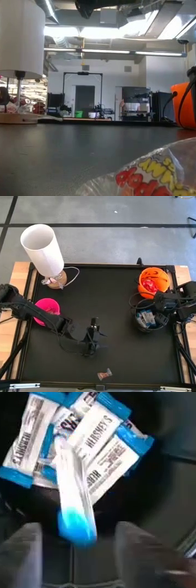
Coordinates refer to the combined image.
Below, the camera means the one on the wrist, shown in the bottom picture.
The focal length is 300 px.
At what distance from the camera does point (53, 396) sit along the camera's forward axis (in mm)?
263

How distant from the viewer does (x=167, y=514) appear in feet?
0.729

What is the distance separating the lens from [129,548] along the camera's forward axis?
0.310 ft

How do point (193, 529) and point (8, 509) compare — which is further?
point (8, 509)

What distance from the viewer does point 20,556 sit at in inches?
2.86

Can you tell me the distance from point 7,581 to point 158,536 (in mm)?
167

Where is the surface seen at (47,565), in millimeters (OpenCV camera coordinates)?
(-36, 53, 207)

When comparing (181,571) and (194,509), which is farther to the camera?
(194,509)

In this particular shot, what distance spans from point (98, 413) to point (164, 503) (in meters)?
0.096

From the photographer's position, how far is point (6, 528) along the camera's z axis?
21.8 centimetres

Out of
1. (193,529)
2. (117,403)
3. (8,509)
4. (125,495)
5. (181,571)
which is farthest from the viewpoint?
(125,495)

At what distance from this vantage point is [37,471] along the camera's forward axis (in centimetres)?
26.9

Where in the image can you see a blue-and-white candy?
(71, 497)

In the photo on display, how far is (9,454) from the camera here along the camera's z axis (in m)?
0.262

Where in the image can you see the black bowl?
(74, 461)

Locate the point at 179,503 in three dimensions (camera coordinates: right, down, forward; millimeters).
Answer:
(55, 9, 213)

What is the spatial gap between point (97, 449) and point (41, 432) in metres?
0.053

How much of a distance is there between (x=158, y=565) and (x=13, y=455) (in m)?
0.212

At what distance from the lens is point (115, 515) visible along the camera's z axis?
29.6cm
